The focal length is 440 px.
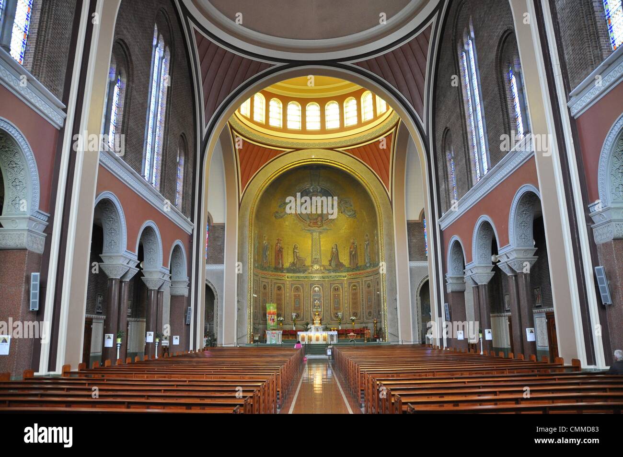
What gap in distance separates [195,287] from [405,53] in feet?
45.1

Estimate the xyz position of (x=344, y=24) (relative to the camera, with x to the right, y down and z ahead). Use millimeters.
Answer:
(1474, -9037, 19547)

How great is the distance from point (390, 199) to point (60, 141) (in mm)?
23454

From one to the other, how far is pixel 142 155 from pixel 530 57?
37.6ft

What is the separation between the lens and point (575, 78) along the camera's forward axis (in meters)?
9.77

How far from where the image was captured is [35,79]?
853 cm

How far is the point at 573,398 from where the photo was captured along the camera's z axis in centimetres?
495

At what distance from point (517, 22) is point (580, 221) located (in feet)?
17.6

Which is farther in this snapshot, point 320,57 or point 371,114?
point 371,114

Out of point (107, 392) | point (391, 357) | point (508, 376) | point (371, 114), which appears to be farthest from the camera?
point (371, 114)

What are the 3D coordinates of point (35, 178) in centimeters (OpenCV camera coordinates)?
(-547, -100, 874)

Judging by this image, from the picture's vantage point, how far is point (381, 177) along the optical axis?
30.7 m

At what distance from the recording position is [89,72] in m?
10.4

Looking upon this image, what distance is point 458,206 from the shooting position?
1727cm

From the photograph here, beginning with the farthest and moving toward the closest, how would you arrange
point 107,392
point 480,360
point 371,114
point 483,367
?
point 371,114
point 480,360
point 483,367
point 107,392

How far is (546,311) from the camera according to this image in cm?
1662

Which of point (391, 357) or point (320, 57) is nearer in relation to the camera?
point (391, 357)

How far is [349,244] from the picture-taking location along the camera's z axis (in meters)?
35.1

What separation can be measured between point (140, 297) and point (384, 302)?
53.2 feet

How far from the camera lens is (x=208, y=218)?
98.7ft

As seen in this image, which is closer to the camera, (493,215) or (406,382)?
(406,382)

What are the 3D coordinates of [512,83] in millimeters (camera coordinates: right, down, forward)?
(6150, -4427, 13508)

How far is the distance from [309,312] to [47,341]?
86.5ft
